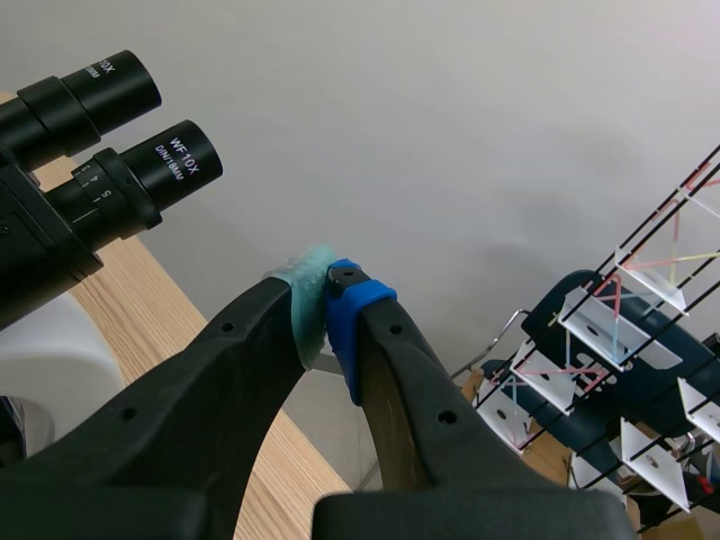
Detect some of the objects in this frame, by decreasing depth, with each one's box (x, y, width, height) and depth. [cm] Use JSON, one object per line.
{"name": "dark blue chair", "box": [482, 360, 136, 112], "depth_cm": 115.2}
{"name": "white plastic bracket", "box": [478, 380, 53, 76], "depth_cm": 108.9}
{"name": "white plastic bracket", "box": [568, 452, 59, 53], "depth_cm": 108.8}
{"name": "cardboard box", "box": [461, 370, 241, 170], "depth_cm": 108.3}
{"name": "dark blue chair", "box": [522, 270, 198, 166], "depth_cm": 104.7}
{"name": "white plastic bracket", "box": [511, 342, 65, 73], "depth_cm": 101.3}
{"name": "white plastic bracket", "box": [621, 418, 69, 94], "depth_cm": 96.8}
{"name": "white plastic bracket", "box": [559, 288, 123, 83], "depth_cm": 91.6}
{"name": "black wire rack", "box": [474, 146, 246, 386], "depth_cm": 87.4}
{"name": "white plastic bracket", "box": [615, 248, 72, 67], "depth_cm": 84.1}

